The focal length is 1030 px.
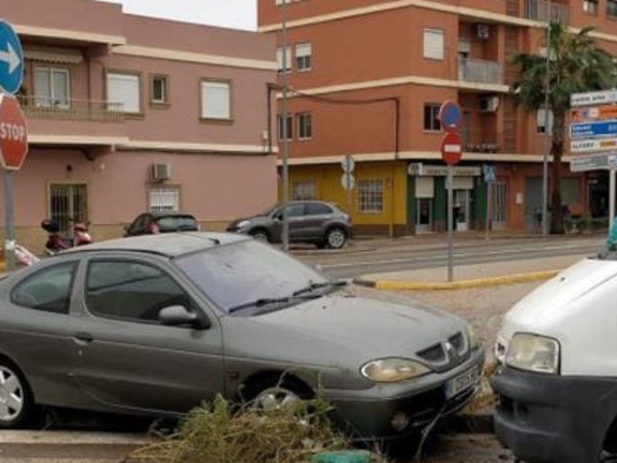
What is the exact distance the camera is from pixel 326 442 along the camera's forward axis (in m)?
6.24

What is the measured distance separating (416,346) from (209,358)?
53.3 inches

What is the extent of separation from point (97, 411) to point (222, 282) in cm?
136

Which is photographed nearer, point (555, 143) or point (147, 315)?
point (147, 315)

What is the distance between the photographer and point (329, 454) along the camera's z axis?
604cm

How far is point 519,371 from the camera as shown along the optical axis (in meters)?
5.36

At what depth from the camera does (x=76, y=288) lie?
24.8 ft

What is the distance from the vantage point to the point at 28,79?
108 feet

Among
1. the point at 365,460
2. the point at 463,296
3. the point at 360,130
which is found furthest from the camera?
the point at 360,130

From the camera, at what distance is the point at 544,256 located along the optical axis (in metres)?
26.9

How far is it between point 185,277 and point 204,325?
480mm

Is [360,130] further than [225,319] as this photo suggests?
Yes

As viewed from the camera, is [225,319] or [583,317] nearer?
[583,317]

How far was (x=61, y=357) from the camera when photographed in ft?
24.3

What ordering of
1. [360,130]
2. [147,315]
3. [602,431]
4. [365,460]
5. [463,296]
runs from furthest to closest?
[360,130]
[463,296]
[147,315]
[365,460]
[602,431]

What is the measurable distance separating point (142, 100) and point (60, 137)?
447cm

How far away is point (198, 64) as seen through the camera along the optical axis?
3772 centimetres

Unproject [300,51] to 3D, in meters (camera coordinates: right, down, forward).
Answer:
(-0.48, -8.95, 52.29)

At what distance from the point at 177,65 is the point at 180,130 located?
231 centimetres

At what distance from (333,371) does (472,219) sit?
152 feet

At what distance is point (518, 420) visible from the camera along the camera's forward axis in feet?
17.5

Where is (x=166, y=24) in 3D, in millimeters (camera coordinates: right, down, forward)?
(-5056, -7293, 36553)

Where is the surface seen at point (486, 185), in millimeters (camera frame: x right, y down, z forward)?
(8614, -2171, 51283)
